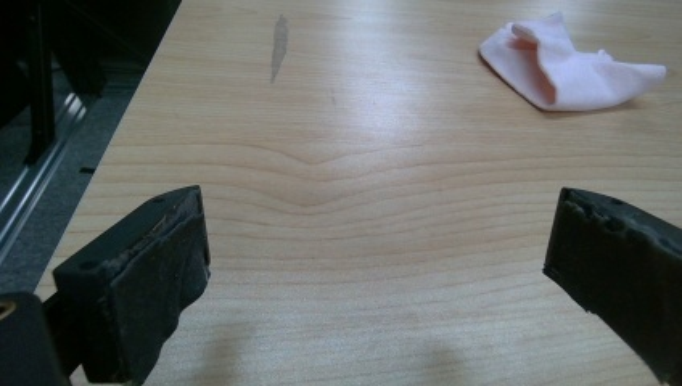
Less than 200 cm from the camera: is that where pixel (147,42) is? yes
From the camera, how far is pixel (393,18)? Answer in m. 0.278 m
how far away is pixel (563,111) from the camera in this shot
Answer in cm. 21.3 cm
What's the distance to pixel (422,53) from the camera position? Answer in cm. 24.4 cm
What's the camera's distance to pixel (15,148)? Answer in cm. 105.5 cm
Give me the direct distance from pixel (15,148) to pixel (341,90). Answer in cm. 131.0 cm
